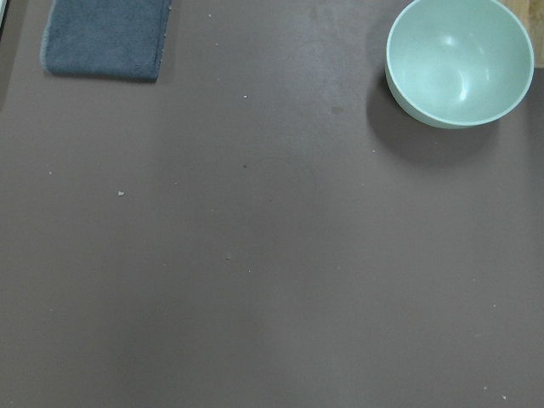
Find the depth of the spot at pixel (81, 210). (in centimeters) Number only.

39.6

What's the distance to the spot at pixel (178, 368) from the camera position? (in centimeters) Number only.

37.0

What distance is the spot at pixel (331, 99) from the camera at? (in centimeters) Number only.

41.0

What's the spatial distance between the spot at pixel (38, 91) and the spot at pixel (478, 199)? (in centimeters) Number only.

46.8

What's the depth of the spot at pixel (121, 248) in this frame? (in centimeters) Number only.

38.9

How much is the distance from the spot at pixel (178, 368) to the spot at pixel (121, 248)? (in centimeters) Number only.

12.7

